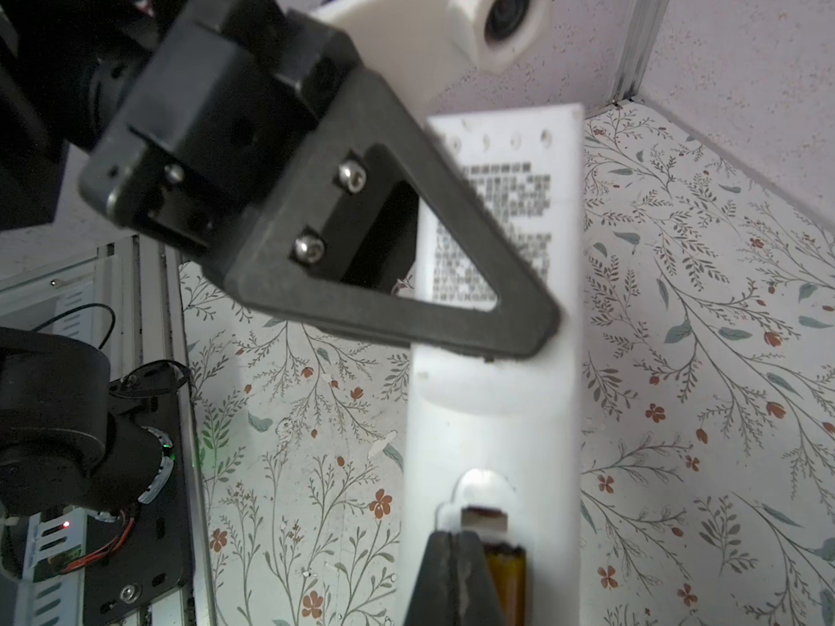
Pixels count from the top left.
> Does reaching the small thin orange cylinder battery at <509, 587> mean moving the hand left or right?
Right
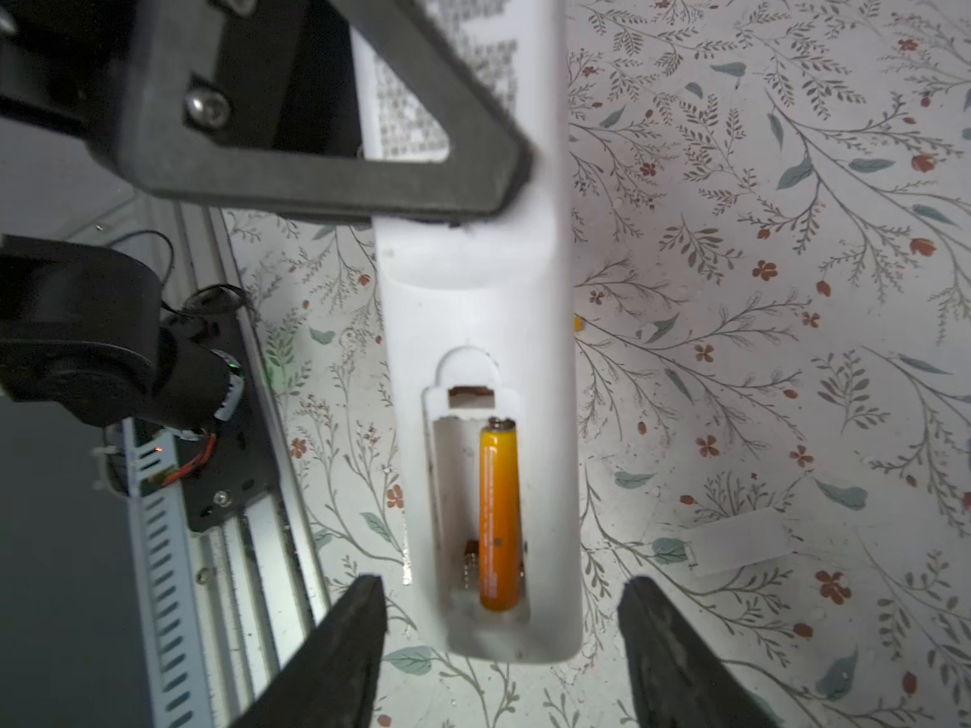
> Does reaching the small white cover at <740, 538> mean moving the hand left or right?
Right
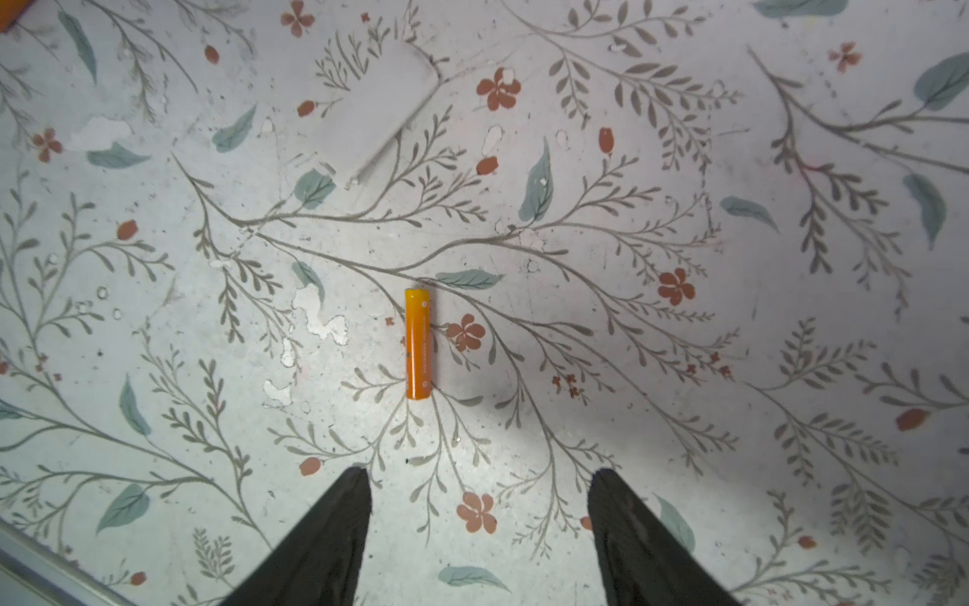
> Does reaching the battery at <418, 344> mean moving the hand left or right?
Left
